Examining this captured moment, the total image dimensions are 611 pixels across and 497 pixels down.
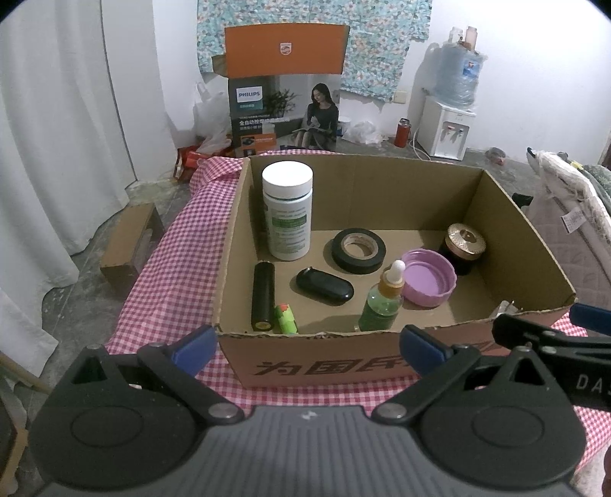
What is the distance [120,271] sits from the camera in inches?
26.84

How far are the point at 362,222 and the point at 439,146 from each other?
1459 mm

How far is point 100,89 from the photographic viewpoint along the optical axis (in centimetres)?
80.9

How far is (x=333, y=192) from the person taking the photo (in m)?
0.331

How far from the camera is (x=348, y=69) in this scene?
1361 millimetres

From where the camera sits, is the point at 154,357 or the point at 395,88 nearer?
the point at 154,357

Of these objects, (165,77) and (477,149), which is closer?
(165,77)

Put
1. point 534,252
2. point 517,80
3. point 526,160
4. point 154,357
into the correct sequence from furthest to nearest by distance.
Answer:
point 526,160, point 517,80, point 534,252, point 154,357

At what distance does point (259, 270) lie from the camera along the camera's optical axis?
300mm

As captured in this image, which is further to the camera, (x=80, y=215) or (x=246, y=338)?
(x=80, y=215)

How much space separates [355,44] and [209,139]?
96.7cm

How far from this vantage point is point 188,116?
1.254 metres

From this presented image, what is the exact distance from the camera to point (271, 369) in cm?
19.5

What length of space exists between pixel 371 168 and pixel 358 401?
0.247 meters

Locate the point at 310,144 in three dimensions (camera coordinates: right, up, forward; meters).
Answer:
(0.008, 0.466, 1.095)

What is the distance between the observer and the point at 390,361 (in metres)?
0.200

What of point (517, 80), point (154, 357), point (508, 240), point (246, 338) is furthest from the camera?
point (517, 80)

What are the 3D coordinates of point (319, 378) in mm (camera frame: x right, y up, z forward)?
(8, -96, 216)

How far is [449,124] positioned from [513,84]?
2.217 feet

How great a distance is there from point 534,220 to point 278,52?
38.81 inches

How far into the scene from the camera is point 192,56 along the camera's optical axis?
116.2 cm

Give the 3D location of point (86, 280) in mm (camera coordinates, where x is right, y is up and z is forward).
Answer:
(-819, -77, 814)

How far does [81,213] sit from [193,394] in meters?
1.210
